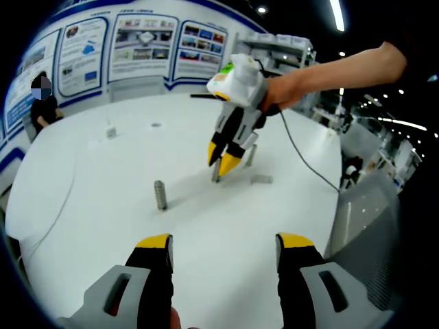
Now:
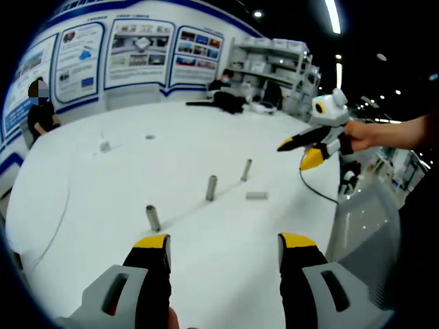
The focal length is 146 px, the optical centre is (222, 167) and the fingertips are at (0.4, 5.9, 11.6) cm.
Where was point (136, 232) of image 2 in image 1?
[140, 214]
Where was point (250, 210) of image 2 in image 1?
[254, 194]
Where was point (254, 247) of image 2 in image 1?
[257, 234]
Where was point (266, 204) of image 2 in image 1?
[270, 188]
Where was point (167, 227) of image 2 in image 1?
[173, 206]
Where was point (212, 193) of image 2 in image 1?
[218, 175]
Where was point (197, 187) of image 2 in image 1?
[202, 171]
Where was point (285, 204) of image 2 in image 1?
[289, 188]
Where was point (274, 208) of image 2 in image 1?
[279, 192]
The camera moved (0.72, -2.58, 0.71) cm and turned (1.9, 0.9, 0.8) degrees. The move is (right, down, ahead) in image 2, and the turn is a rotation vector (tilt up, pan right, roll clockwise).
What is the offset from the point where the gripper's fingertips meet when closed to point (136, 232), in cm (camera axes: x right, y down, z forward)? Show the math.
Same point in image 1: (140, 214)
Lens distortion: too large to triangulate
Estimated depth ≈ 19.2 cm
Right of the camera ≈ -14.1 cm
Down from the camera ≈ 10.7 cm
Offset = (right, down, depth) − fingertips = (-14.1, 10.7, 19.2) − (0.4, 5.9, 11.6) = (-14.5, 4.8, 7.6) cm
Between the fingers? no
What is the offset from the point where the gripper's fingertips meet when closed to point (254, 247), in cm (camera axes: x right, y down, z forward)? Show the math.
Same point in image 1: (257, 234)
Lens distortion: too large to triangulate
Estimated depth ≈ 21.4 cm
Right of the camera ≈ 5.4 cm
Down from the camera ≈ 13.4 cm
Offset = (right, down, depth) − fingertips = (5.4, 13.4, 21.4) − (0.4, 5.9, 11.6) = (5.0, 7.5, 9.8) cm
Between the fingers? no
